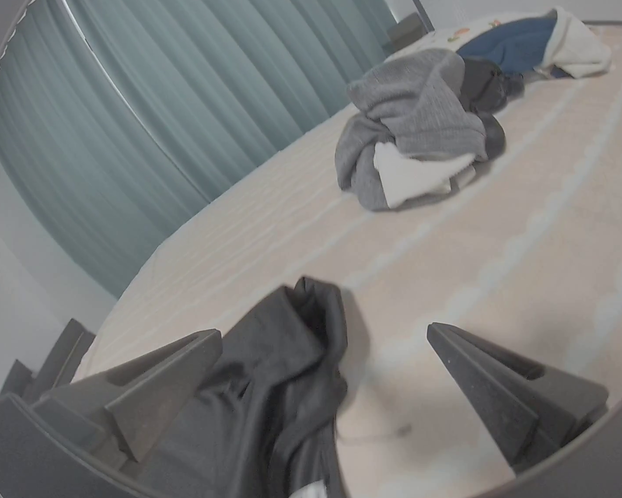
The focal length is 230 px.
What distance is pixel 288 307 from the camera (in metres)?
0.150

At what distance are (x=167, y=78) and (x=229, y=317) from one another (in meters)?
1.504

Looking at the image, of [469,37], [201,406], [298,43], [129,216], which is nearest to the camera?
[201,406]

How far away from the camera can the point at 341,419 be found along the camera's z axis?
126 mm

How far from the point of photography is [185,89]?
3.432 feet

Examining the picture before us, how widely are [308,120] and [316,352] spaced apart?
1.392m

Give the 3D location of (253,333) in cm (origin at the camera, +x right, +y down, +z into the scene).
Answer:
(-4.1, 6.0, 15.6)

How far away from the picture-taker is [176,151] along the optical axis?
1251 millimetres

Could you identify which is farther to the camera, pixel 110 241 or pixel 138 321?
pixel 110 241

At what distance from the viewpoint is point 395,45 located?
0.978 metres

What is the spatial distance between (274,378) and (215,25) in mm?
1595

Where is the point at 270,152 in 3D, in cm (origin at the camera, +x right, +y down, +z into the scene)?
(-25.7, -59.9, 133.7)

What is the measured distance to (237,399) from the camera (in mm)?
173

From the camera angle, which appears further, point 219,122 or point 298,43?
point 219,122

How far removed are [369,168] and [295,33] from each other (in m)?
1.320

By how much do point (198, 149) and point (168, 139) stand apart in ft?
0.714

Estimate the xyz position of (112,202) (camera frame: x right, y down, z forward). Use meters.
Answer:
(-1.526, -0.304, 1.379)

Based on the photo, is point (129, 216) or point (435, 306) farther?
point (129, 216)

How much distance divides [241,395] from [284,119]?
139.0 centimetres

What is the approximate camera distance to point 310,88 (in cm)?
113.6

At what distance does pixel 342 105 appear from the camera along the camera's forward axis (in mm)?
1212

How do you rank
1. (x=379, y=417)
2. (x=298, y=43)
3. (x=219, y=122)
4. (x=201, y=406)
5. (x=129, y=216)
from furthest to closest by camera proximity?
1. (x=129, y=216)
2. (x=219, y=122)
3. (x=298, y=43)
4. (x=201, y=406)
5. (x=379, y=417)

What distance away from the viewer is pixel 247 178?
100.3 centimetres
